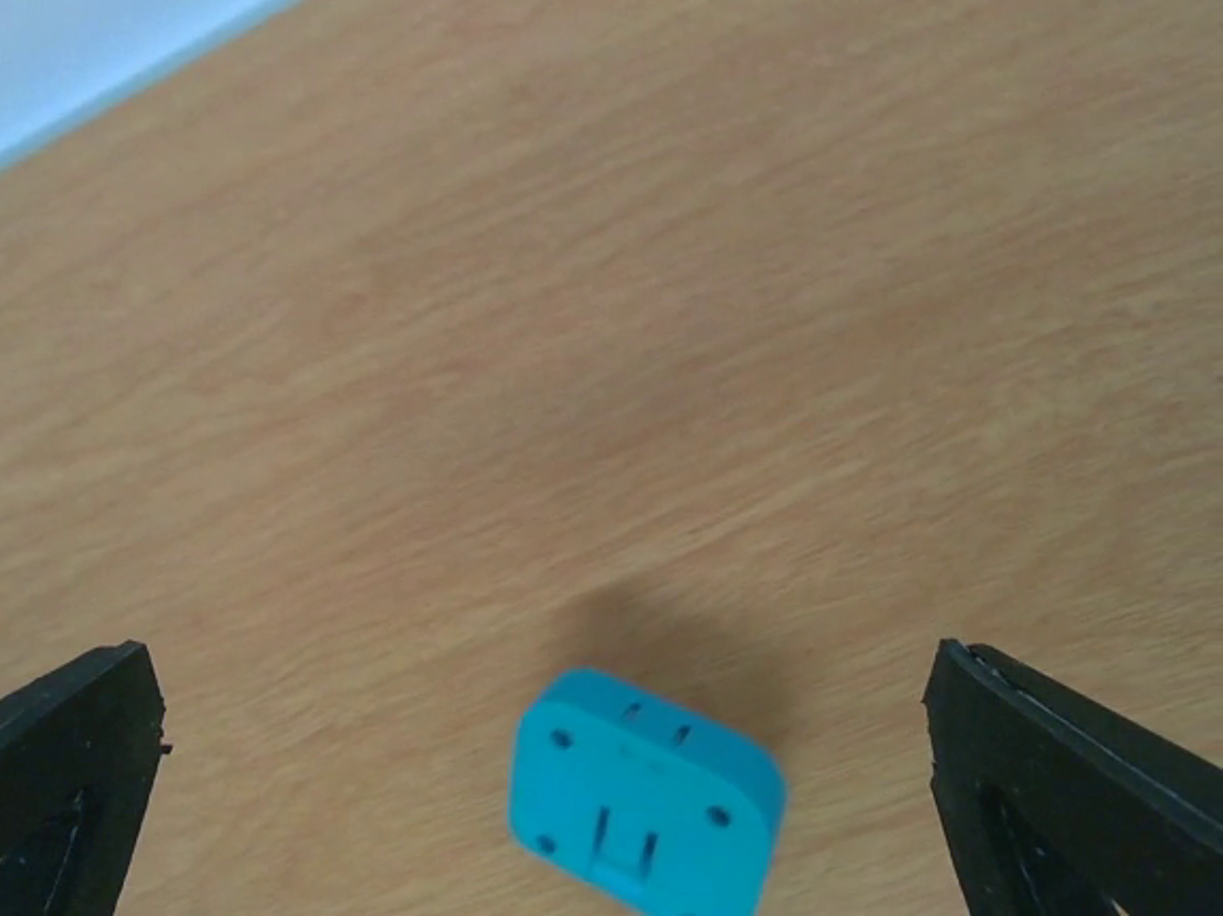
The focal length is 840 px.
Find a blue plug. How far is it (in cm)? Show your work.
Location: (642, 797)
Edge pixels: (516, 744), (770, 858)
Size in the image = √((770 - 516)² + (858 - 744)²) = 278 px
Actual size ≈ 6.4 cm
Distance from the camera = focal length × actual size / size in the image = 840 × 6.4 / 278 = 19.3 cm
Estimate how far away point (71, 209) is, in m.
0.398
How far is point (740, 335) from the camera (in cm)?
26.5
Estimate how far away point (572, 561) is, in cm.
25.7
